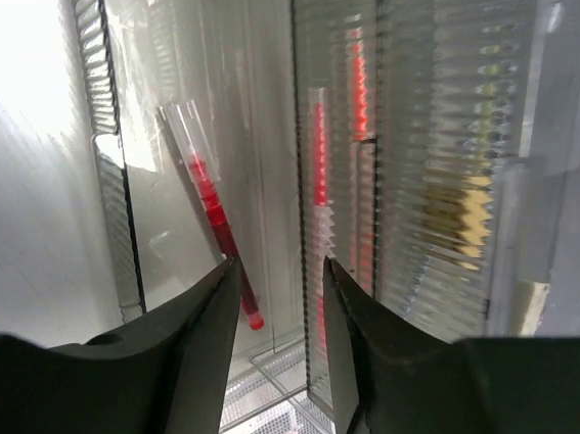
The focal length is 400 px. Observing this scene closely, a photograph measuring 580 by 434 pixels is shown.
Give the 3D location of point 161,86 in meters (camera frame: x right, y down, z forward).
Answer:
(-0.064, -0.065, 0.200)

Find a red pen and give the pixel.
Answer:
(214,222)

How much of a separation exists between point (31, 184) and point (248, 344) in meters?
0.159

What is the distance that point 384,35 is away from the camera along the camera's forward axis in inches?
5.05

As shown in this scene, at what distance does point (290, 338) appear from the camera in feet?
0.940

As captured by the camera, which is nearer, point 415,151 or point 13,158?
point 415,151

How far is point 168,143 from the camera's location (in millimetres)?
209

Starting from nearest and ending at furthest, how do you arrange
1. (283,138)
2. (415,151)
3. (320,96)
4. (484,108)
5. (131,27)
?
(484,108) < (415,151) < (320,96) < (131,27) < (283,138)

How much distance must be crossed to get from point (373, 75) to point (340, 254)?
0.077 metres

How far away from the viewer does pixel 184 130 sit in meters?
0.212

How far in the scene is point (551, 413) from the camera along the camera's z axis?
0.097 ft

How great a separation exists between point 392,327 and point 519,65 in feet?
0.231

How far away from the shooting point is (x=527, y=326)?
0.747ft

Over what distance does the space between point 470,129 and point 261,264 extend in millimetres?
172

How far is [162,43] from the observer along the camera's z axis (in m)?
0.196

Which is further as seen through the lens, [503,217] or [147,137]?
[147,137]

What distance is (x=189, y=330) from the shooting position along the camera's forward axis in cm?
8.1

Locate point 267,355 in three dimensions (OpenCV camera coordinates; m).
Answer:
(-0.016, 0.097, 0.278)
